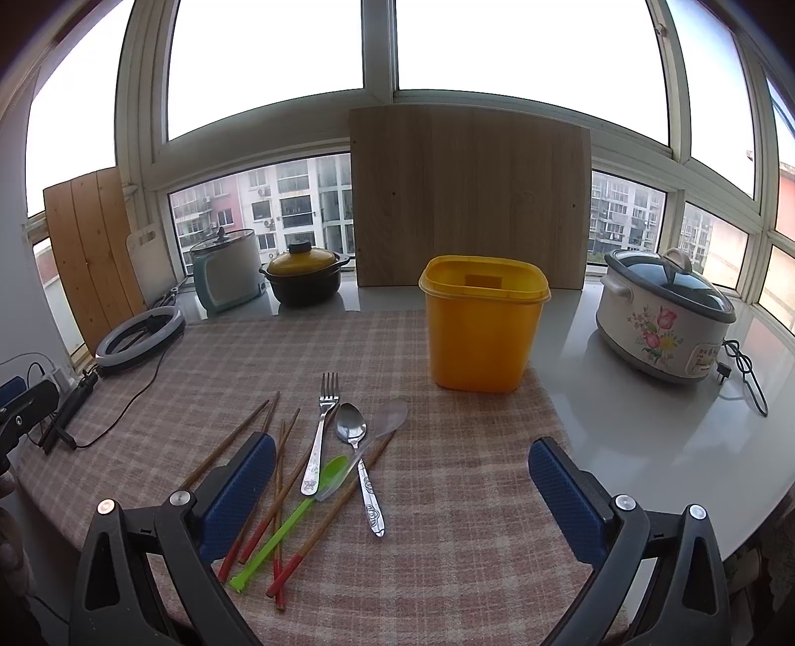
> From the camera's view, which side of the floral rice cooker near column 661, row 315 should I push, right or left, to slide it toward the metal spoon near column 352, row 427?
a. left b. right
b.
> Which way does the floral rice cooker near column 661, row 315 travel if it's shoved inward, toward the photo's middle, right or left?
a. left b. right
a.
